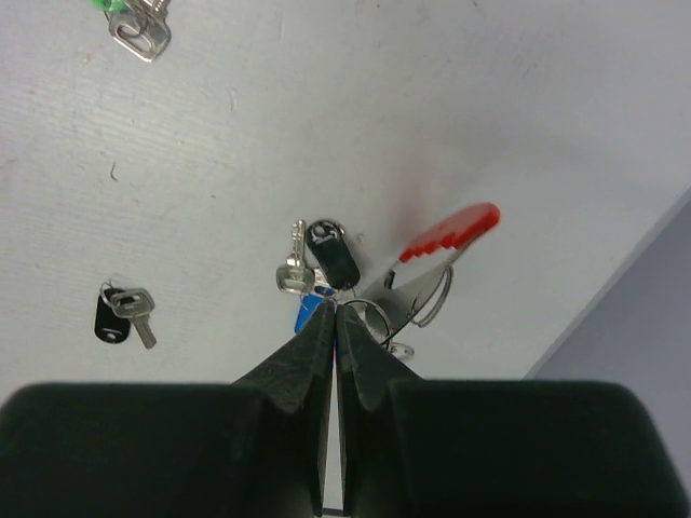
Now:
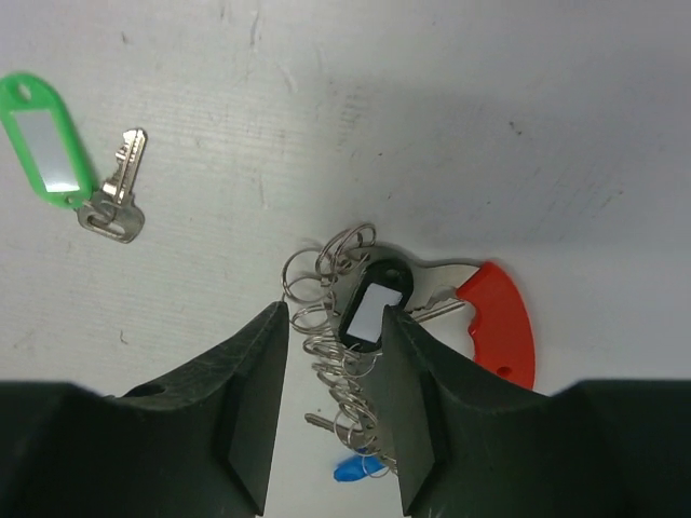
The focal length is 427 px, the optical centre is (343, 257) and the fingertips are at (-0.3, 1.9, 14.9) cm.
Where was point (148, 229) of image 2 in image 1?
[171, 49]
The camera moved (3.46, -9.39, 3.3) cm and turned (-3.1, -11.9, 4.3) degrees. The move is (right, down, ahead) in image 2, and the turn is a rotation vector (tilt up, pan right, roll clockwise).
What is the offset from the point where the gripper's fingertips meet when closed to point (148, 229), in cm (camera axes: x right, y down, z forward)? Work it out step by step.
Same point in image 1: (171, 49)
Lens distortion: small
Corrected for the turn = (171, 49) rotated by (3.1, 11.9, -4.3) degrees = (249, 44)
Disparity in y = 44 - 229 = -185 px
Pixels from centre = 44 - 257 = -213 px
Depth = (focal length * move down - pixels from centre * move ahead) / disparity = (427 * (-9.39) - (-213) * 3.3) / (-185) = (-4009.53 - (-702.9)) / (-185) = -3306.63 / (-185) = 17.9 cm
Right of the camera = (x - centre x) * depth / focal length = (148 - 343) * 17.9 / 427 = -8.2 cm
Down from the camera = (y - centre y) * depth / focal length = (229 - 257) * 17.9 / 427 = -1.2 cm
From the fingertips = (right, down, depth) - fingertips = (-8.2, -1.2, 17.9) - (-0.3, 1.9, 14.9) = (-7.9, -3.1, 3.0) cm
If I closed now, would that point be between the fingertips? no
